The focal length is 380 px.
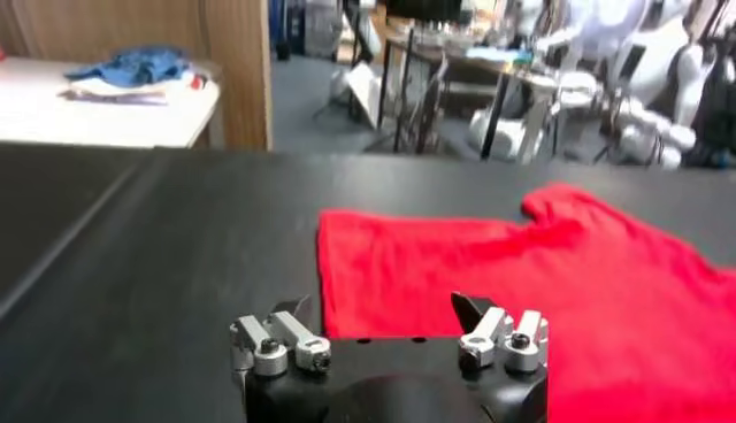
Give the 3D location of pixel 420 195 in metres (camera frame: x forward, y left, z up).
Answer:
(0.572, -0.078, 0.025)

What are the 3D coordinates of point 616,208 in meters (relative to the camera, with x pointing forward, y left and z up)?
(0.616, -0.408, 0.007)

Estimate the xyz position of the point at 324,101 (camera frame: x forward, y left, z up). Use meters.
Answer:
(3.842, 0.446, 1.128)

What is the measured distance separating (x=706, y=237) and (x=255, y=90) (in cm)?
101.0

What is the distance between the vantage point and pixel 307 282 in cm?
37.9

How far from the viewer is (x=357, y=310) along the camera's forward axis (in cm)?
35.4

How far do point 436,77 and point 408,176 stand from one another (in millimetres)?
1737

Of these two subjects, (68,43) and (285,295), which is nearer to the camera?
(285,295)

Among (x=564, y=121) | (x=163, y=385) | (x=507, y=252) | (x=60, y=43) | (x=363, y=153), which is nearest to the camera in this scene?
(x=163, y=385)

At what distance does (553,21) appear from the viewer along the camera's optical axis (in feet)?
8.406

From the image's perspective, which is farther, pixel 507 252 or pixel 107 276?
pixel 507 252

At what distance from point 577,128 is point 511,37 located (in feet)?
4.313

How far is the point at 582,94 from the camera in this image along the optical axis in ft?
6.199

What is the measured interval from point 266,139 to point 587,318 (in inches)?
36.25

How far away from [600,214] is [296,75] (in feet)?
15.284

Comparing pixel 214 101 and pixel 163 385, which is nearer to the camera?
pixel 163 385

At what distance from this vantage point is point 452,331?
13.42 inches

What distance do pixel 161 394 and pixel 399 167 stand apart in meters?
0.488

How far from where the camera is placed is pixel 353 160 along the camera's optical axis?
653mm

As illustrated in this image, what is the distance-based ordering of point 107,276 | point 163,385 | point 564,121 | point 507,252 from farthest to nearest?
1. point 564,121
2. point 507,252
3. point 107,276
4. point 163,385

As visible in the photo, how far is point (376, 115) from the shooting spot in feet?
10.770

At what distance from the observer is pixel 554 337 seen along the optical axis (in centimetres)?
34.9

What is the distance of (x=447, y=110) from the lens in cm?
402.5
